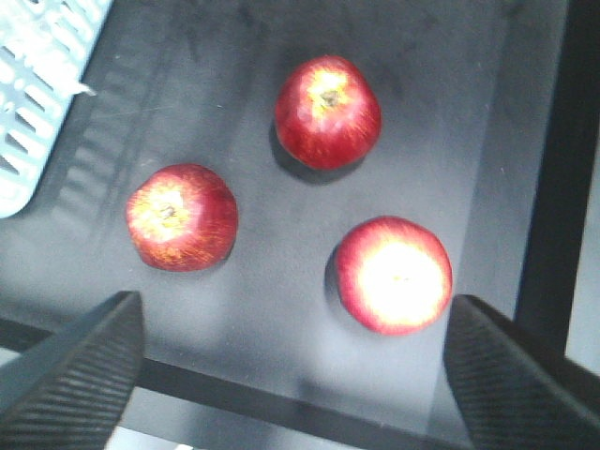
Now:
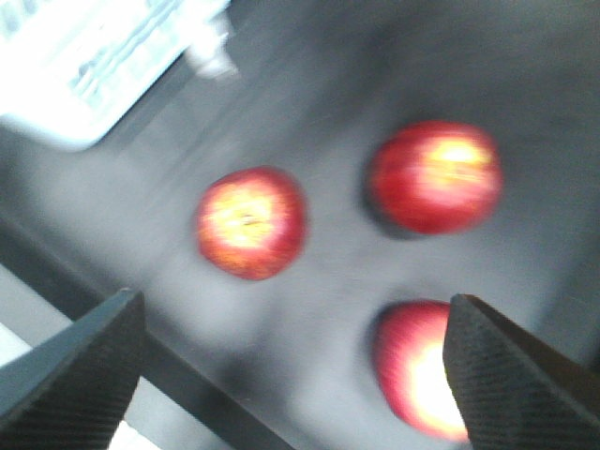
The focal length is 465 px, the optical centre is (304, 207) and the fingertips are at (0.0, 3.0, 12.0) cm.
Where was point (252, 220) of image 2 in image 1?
[169, 212]
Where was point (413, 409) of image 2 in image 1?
[375, 315]
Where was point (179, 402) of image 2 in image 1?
[187, 398]
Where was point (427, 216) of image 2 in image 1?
[330, 148]
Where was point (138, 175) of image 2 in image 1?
[75, 222]
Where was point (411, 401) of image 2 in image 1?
[370, 310]
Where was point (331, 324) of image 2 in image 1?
[296, 281]
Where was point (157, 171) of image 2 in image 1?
[90, 211]
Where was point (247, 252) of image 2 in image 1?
[176, 242]
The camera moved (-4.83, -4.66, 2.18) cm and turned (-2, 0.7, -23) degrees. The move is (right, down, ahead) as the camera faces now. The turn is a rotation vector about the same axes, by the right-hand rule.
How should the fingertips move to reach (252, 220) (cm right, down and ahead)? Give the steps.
Same point in image 1: (169, 212)
Lens distortion: small
With the camera's turn undone = (169, 212) rotated by (2, -0.7, 23) degrees = (175, 142)
Shift in y = 142 - 220 = -78 px
Pixels from centre = 142 - 207 = -65 px
Depth = (focal length * move down - pixels from centre * move ahead) / shift = (465 * (-4.66) - (-65) * 2.18) / (-78) = (-2166.9 - (-141.7)) / (-78) = -2025.2 / (-78) = 26.0 cm
Right of the camera = (x - centre x) * depth / focal length = (252 - 304) * 26.0 / 465 = -2.9 cm
Down from the camera = (y - centre y) * depth / focal length = (220 - 207) * 26.0 / 465 = 0.7 cm
Offset = (right, down, depth) - fingertips = (-2.9, 0.7, 26.0) - (0.0, 3.0, 12.0) = (-2.9, -2.3, 14.0) cm
If I closed now, would that point be between the fingertips? no
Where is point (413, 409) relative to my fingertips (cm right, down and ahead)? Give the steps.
Same point in image 1: (375, 315)
Lens distortion: small
With the camera's turn undone = (375, 315) rotated by (2, -0.7, 23) degrees = (325, 316)
Shift in y = 316 - 409 = -93 px
Pixels from centre = 316 - 207 = 109 px
Depth = (focal length * move down - pixels from centre * move ahead) / shift = (465 * (-4.66) - 109 * 2.18) / (-93) = (-2166.9 - 237.62) / (-93) = -2404.52 / (-93) = 25.9 cm
Right of the camera ≈ 6.0 cm
Down from the camera ≈ 11.1 cm
Offset = (right, down, depth) - fingertips = (6.0, 11.1, 25.9) - (0.0, 3.0, 12.0) = (6.0, 8.1, 13.9) cm
If I closed now, would that point be between the fingertips? no
